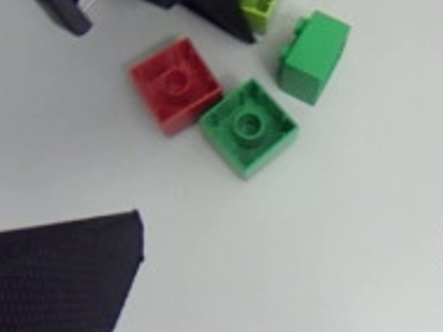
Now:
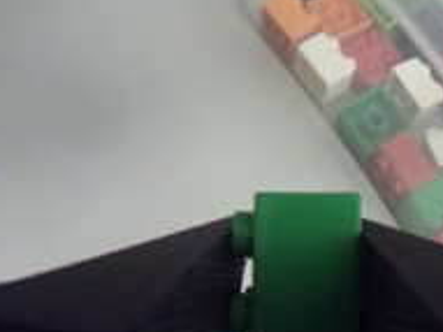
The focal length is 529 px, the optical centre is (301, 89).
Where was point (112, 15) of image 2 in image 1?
out of view
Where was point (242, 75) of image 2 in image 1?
out of view
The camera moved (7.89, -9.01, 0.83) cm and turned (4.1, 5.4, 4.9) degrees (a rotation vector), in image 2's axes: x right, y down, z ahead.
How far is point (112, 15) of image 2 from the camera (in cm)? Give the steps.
Same point in image 1: out of view, so can't triangulate
Estimated depth ≈ 33.9 cm
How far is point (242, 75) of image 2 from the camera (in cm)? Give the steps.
Same point in image 1: out of view, so can't triangulate
Estimated depth ≈ 33.1 cm
